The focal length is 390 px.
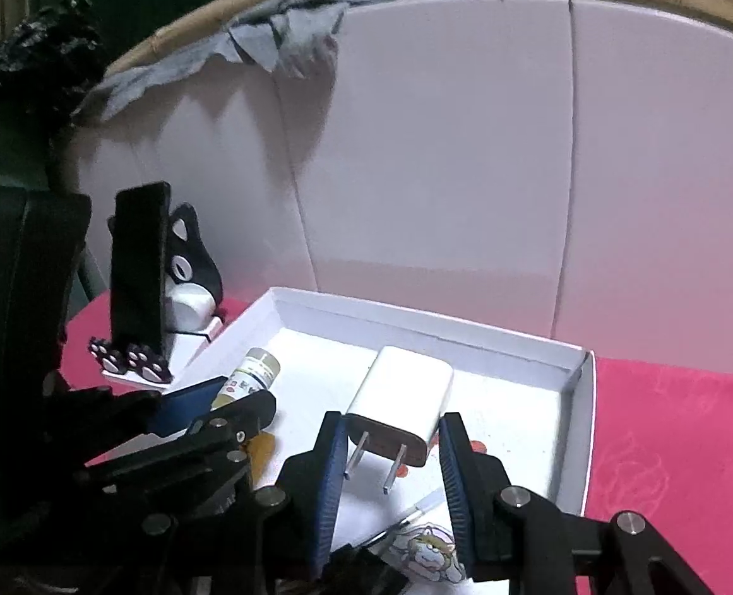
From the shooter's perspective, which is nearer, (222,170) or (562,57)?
(562,57)

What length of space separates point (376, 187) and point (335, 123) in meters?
0.054

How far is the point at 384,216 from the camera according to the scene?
0.895ft

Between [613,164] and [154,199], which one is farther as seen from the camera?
[154,199]

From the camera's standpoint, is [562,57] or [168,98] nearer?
[562,57]

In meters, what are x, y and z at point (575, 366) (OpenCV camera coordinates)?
(0.134, 0.043, 0.222)

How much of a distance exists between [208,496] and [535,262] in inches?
9.22

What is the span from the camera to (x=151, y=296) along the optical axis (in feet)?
0.958

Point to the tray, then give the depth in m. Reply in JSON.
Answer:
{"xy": [579, 400], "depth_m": 0.207}

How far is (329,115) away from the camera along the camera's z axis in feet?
0.801

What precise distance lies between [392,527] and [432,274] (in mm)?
177

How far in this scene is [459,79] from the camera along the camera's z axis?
7.90 inches

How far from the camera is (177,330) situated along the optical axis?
0.334 metres

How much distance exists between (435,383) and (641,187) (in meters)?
0.187

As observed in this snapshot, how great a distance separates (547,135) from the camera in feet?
0.649

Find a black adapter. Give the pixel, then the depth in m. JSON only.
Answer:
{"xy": [358, 589], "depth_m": 0.138}

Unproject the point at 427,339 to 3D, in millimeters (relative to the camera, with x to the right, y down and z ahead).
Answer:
(43, 30, 271)

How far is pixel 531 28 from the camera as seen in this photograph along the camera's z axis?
0.544 feet

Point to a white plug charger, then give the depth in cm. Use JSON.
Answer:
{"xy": [403, 400], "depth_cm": 11.5}

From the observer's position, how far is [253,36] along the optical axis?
0.222 m
